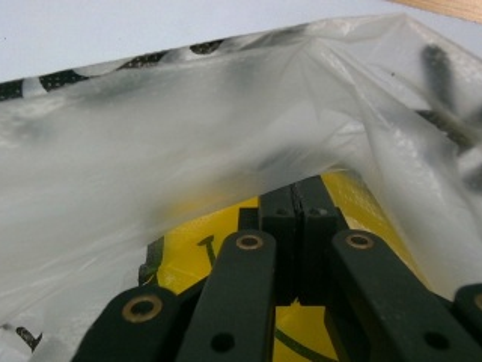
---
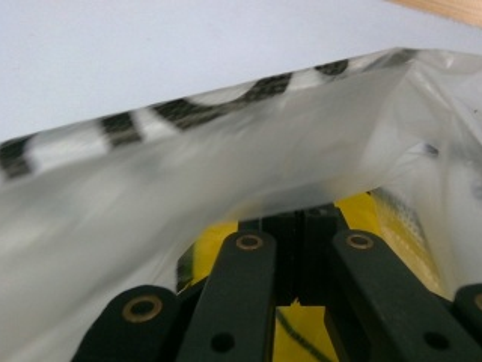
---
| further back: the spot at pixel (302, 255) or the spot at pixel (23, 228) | The spot at pixel (23, 228). |
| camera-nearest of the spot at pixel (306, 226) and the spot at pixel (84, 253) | The spot at pixel (306, 226). |
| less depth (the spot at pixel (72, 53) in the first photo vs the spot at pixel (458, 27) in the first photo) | The spot at pixel (458, 27) in the first photo. |
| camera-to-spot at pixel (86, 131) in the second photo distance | 159 millimeters. |
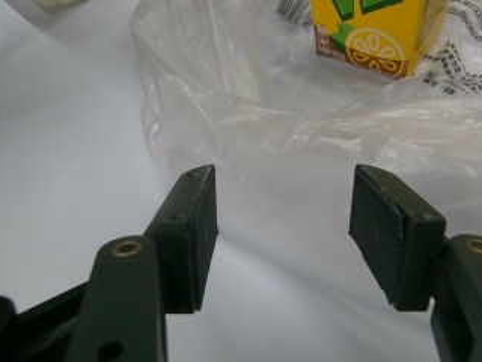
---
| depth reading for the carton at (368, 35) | 174 millimeters. |
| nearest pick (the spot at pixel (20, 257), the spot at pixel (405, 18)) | The spot at pixel (405, 18). |
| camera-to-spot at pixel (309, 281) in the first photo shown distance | 81 millimeters. |
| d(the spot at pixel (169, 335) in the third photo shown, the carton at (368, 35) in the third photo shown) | 188 millimeters. |
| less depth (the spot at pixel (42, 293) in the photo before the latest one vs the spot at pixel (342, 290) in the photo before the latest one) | The spot at pixel (342, 290) in the photo before the latest one. |
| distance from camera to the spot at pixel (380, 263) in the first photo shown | 65 millimeters. |
